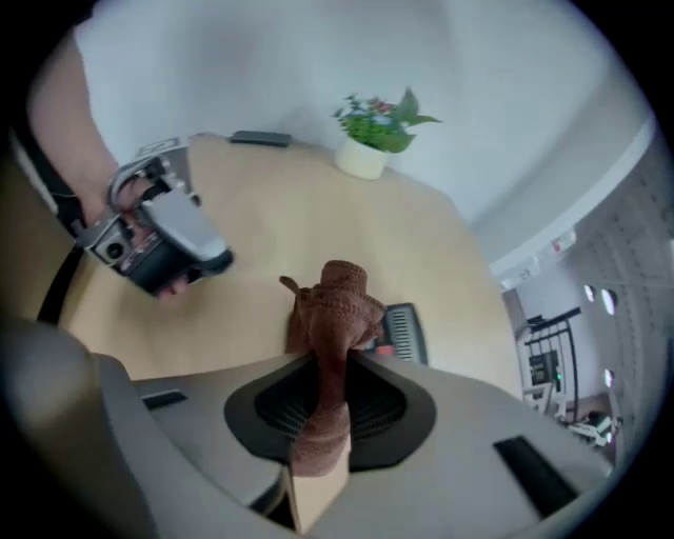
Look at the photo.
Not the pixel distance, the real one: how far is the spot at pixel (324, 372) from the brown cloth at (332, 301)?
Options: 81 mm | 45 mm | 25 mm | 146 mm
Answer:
45 mm
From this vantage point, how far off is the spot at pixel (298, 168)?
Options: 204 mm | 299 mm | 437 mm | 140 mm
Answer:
299 mm
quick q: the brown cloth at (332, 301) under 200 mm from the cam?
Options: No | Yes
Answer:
Yes
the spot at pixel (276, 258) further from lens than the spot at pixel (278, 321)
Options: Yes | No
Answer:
Yes
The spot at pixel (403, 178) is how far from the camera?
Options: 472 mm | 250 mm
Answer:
472 mm
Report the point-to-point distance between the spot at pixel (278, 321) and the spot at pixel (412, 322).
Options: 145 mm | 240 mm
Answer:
145 mm
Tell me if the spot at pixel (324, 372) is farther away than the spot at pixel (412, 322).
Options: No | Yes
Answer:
No
